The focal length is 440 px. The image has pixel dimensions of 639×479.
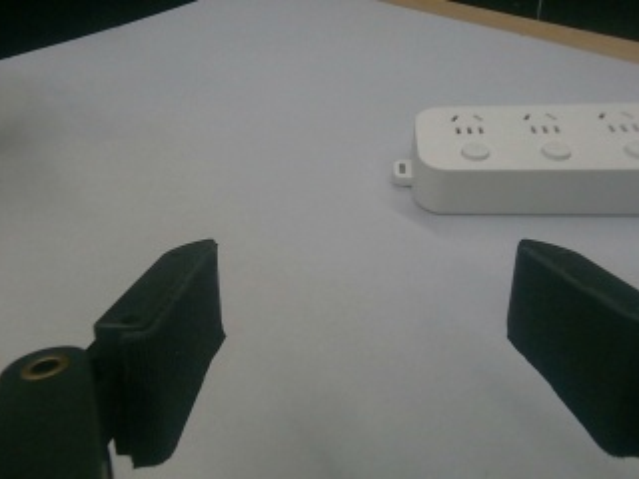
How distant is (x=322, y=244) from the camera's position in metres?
0.238

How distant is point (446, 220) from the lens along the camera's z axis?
24.4 centimetres

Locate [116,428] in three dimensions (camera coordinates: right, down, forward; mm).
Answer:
(-32, 30, 68)

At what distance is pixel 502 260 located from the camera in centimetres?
22.1

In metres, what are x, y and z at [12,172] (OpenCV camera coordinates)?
(-0.222, -0.048, 0.310)

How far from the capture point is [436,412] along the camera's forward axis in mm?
169

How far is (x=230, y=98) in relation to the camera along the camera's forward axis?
1.212ft

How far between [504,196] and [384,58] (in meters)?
0.234

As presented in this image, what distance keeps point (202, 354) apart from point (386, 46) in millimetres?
409

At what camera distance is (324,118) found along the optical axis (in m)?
0.335

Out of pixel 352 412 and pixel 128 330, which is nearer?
pixel 128 330

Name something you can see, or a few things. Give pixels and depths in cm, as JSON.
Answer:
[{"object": "power strip", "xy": [582, 158], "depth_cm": 22.3}]

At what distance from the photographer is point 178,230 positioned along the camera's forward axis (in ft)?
0.833

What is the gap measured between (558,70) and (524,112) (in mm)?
144

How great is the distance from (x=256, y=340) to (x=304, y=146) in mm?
158

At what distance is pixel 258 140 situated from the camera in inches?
12.52

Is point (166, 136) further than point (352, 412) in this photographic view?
Yes

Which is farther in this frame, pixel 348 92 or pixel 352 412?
pixel 348 92
